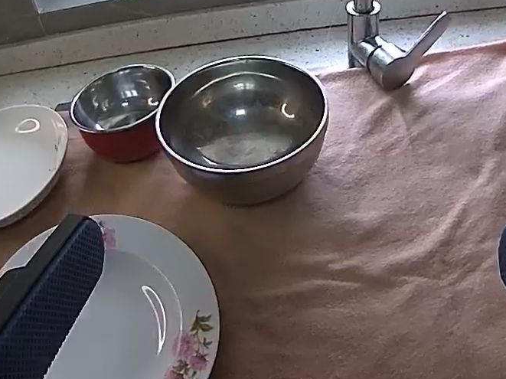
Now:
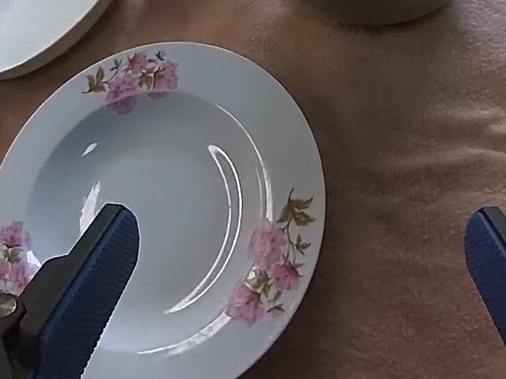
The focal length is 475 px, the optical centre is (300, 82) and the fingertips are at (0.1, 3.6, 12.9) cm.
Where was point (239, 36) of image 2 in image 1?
[155, 211]
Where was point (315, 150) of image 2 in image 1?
[211, 286]
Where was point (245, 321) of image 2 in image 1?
out of view
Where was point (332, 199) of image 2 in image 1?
[223, 316]
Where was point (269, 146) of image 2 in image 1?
[180, 285]
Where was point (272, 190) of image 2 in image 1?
[184, 312]
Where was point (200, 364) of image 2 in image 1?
out of view
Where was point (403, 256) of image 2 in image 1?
[273, 349]
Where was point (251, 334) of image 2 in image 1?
out of view
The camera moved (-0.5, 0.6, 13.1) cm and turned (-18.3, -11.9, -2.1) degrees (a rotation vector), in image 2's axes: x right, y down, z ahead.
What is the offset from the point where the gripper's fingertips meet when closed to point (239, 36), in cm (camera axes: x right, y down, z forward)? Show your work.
In image 1: (155, 211)
Lens distortion: too large to triangulate
Depth ~ 29.4 cm
Right of the camera = (x - centre x) * depth / focal length = (239 - 300) * 29.4 / 475 = -3.8 cm
Down from the camera = (y - centre y) * depth / focal length = (36 - 82) * 29.4 / 475 = -2.8 cm
Offset = (right, down, depth) - fingertips = (-3.8, -2.8, 29.4) - (0.1, 3.6, 12.9) = (-3.9, -6.4, 16.5) cm
If I closed now, would that point be between the fingertips? no
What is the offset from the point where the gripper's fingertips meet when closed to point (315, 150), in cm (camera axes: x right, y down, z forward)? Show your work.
In image 1: (211, 286)
Lens distortion: too large to triangulate
Depth ~ 21.7 cm
Right of the camera = (x - centre x) * depth / focal length = (315 - 300) * 21.7 / 475 = 0.7 cm
Down from the camera = (y - centre y) * depth / focal length = (150 - 82) * 21.7 / 475 = 3.1 cm
Offset = (right, down, depth) - fingertips = (0.7, 3.1, 21.7) - (0.1, 3.6, 12.9) = (0.6, -0.5, 8.8) cm
If I closed now, would that point be between the fingertips? no
